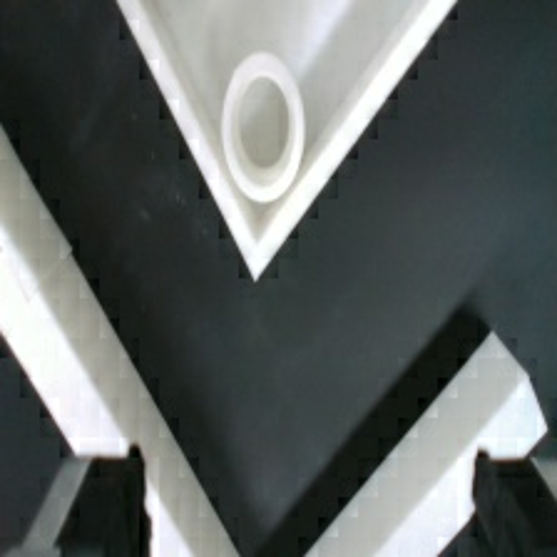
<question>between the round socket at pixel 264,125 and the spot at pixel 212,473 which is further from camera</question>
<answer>the spot at pixel 212,473</answer>
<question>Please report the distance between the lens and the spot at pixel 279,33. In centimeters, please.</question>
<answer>about 17.3 centimeters</answer>
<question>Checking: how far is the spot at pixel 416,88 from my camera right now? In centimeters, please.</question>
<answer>about 18.0 centimeters</answer>
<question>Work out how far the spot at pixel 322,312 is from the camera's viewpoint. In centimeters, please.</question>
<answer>about 19.7 centimeters</answer>
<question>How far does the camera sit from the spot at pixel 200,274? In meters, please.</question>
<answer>about 0.192 meters</answer>
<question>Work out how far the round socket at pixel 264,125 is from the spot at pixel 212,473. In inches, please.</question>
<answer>about 4.2 inches</answer>
